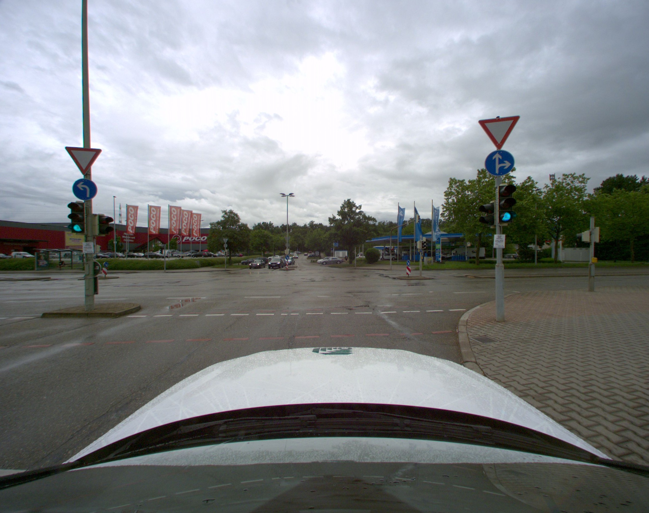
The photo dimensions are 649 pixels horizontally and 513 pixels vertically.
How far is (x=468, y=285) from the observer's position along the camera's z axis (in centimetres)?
1321

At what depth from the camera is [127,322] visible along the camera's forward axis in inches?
242

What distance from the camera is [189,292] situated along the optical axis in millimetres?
11337

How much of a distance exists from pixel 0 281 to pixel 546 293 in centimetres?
3571

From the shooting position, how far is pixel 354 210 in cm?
4167

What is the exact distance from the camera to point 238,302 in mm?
8732

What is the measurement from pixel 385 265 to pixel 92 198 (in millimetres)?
34992

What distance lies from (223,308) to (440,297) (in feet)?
25.7

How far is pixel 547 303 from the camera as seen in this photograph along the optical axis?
7.24 metres

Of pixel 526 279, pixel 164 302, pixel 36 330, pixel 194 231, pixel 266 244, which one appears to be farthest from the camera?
pixel 266 244

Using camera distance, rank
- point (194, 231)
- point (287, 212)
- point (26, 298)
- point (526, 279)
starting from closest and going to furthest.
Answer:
point (26, 298) < point (526, 279) < point (287, 212) < point (194, 231)

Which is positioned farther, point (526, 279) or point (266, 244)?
point (266, 244)

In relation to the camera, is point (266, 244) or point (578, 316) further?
point (266, 244)

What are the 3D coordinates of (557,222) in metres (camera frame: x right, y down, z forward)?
(29.52, -4.20, 31.33)

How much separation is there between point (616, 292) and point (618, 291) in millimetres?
484

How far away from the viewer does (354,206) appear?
138ft

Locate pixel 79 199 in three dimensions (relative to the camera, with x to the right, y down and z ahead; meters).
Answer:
(-6.89, -1.51, 6.71)

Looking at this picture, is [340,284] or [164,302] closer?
[164,302]

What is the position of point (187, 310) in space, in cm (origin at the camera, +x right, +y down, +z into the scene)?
(-440, 170, 757)

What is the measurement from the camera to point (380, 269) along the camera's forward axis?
105ft

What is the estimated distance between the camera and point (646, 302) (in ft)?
23.7

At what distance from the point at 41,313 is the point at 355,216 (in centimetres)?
3811

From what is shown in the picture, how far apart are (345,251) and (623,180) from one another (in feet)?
204
